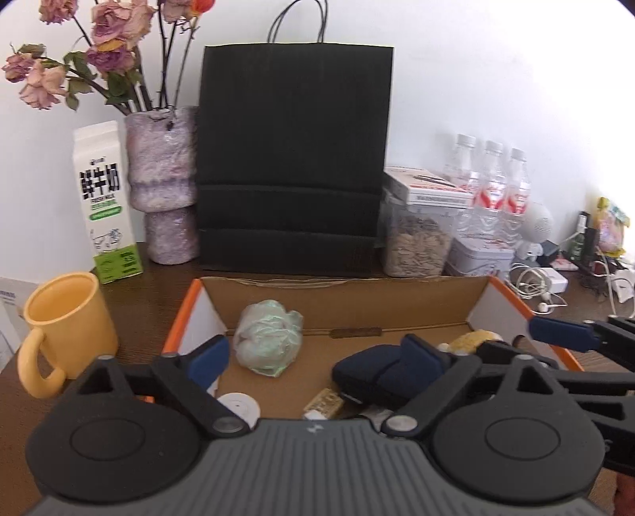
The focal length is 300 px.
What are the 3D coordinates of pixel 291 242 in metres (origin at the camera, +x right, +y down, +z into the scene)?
(-0.034, -0.032, 0.415)

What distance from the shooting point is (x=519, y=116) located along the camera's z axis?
1.371ft

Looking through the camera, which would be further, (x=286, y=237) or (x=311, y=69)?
(x=286, y=237)

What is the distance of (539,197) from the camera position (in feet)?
1.604

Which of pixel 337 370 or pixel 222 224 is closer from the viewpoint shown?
pixel 337 370

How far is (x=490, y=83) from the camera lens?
1.296ft

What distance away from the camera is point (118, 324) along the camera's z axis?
0.299m

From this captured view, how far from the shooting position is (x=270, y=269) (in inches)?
17.03

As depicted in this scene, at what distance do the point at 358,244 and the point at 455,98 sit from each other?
0.319 m

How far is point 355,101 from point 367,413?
339mm

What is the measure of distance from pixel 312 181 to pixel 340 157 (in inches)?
1.93

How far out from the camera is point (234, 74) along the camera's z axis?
1.041 ft

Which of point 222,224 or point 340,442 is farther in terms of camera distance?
point 222,224

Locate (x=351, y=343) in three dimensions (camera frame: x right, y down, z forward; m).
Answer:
(0.037, 0.082, 0.304)

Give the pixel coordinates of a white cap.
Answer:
[240,407]

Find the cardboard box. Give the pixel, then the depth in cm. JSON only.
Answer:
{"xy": [341, 295], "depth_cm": 29.3}

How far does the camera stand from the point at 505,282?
42.5cm

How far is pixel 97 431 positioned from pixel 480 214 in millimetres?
552

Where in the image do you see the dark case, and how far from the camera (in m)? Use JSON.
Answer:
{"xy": [365, 371], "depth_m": 0.210}

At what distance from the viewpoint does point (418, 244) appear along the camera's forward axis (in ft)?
1.343
